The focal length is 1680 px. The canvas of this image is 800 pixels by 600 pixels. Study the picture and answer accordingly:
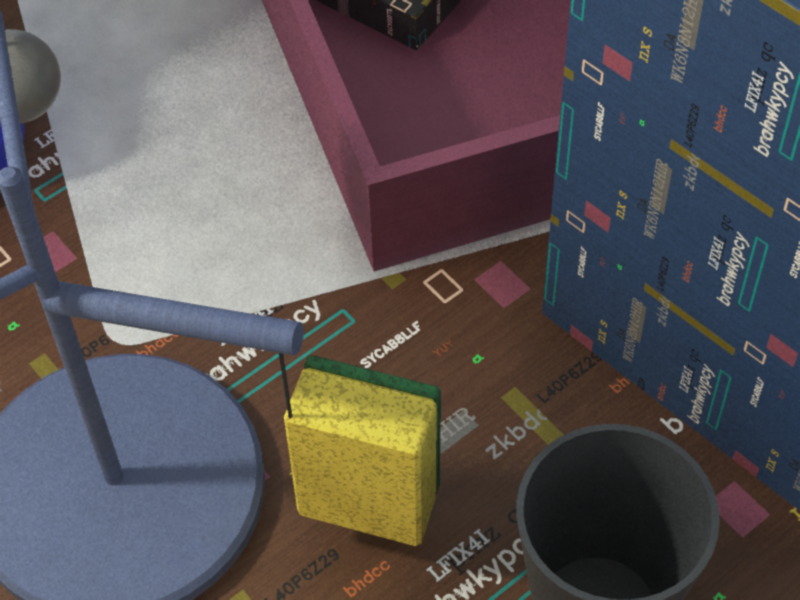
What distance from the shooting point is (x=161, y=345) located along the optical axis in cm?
86.2

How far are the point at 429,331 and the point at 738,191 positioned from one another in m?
0.232

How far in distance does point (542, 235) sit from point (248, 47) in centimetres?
21.4

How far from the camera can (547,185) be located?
2.868 feet

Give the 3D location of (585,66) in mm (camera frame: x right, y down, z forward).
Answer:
(77, -97, 697)

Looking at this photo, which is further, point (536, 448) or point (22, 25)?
point (22, 25)

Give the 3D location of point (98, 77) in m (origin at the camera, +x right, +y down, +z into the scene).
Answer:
(-0.173, -0.128, 0.963)

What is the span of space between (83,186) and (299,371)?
0.172 m

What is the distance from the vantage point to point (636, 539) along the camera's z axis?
765 millimetres

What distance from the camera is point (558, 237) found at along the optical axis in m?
0.805

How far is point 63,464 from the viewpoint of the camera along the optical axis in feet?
2.653

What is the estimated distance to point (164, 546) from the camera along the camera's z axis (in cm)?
78.4

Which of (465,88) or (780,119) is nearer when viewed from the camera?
(780,119)

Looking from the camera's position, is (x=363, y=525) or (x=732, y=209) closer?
(x=732, y=209)

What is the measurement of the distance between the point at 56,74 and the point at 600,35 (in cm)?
22.9

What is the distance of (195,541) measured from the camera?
78.5 centimetres

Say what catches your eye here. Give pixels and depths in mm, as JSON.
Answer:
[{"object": "ball", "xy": [32, 74], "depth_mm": 699}]

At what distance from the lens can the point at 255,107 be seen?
3.112 ft
